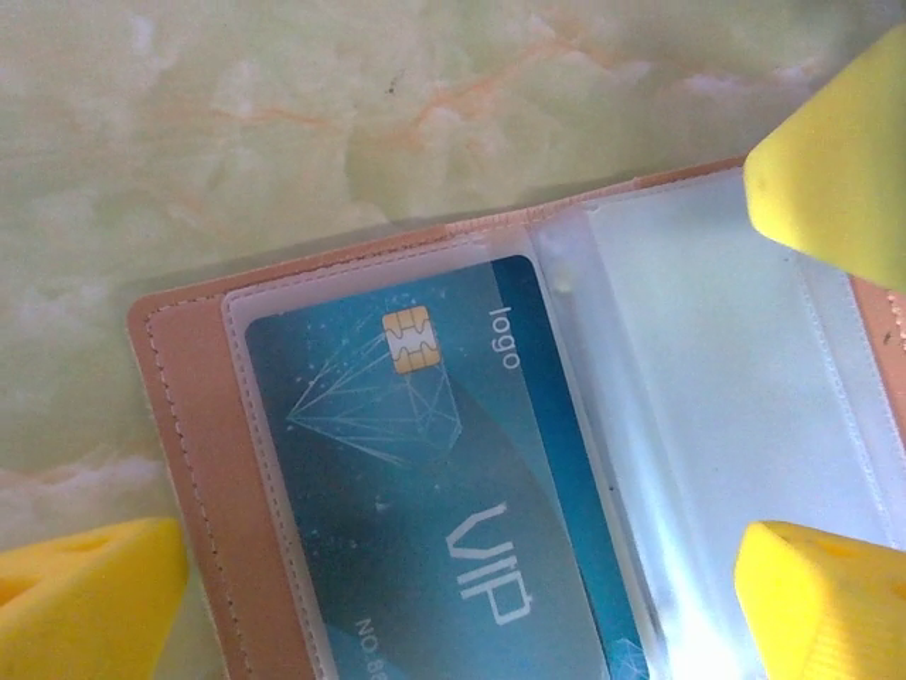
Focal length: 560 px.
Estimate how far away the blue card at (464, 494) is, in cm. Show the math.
True span ≈ 5.4 cm
Opposite edges: (301, 540), (586, 460)
Span in pixels = √((586 − 301)² + (540 − 460)²) = 296 px
Distance = focal length × true span / span in pixels = 560 × 5.4 / 296 = 10.2 cm
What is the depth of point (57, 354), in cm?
9.6
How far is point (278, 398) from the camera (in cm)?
9.6
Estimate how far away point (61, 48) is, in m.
0.102
